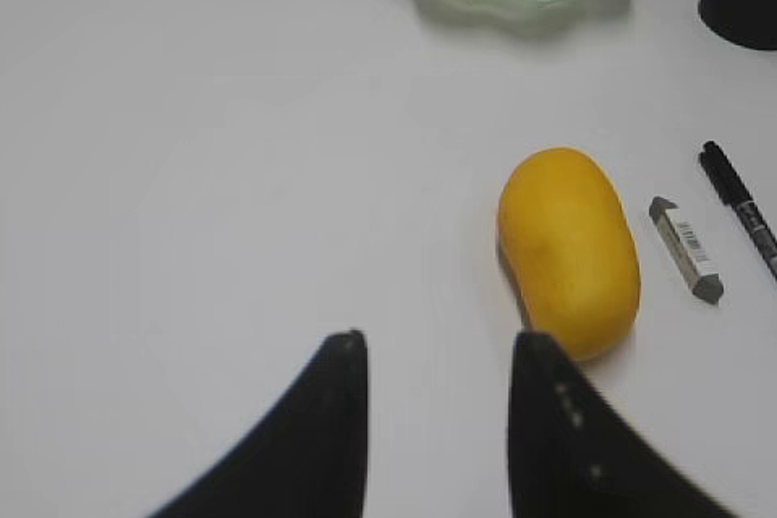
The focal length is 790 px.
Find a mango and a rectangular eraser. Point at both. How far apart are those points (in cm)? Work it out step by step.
Mango: at (562, 230), depth: about 38.1 cm
Rectangular eraser: at (700, 271), depth: about 41.6 cm
Offset in the image plane: about 8.1 cm
Depth offset = 41.6 - 38.1 = 3.5 cm
Straight-line distance = sqrt(offset in the image plane^2 + depth offset^2) = sqrt(8.1^2 + 3.5^2) = 8.8 cm
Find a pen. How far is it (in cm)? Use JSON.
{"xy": [735, 196], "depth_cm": 46.3}
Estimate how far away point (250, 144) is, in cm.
47.0
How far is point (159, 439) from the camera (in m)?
0.351
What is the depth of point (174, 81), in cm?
50.1
